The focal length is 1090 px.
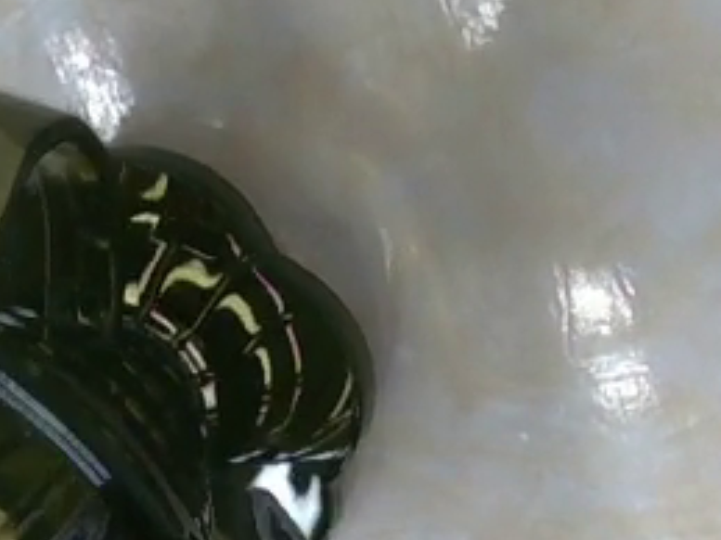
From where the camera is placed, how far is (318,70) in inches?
7.21

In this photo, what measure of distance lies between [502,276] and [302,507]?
55 mm

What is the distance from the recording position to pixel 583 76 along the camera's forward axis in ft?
0.56

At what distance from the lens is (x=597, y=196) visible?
0.18 metres

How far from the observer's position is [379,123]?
0.18 meters

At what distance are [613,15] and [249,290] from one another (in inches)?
2.69

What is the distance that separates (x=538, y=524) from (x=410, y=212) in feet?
0.21

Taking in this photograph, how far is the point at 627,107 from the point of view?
17.2cm

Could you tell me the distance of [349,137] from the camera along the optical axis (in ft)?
0.61

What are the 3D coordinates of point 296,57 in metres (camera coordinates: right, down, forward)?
(-0.011, -0.035, 0.183)

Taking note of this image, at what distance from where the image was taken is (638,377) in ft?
0.61

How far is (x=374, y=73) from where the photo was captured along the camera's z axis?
181 mm

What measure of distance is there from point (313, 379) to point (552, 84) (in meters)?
0.06

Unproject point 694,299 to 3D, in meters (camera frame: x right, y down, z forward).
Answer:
(0.052, 0.005, 0.180)

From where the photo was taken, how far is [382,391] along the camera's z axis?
0.665ft

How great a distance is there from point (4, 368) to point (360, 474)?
0.10m

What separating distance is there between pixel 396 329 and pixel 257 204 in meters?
0.03

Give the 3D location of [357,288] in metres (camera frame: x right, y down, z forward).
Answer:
(-0.001, 0.003, 0.196)
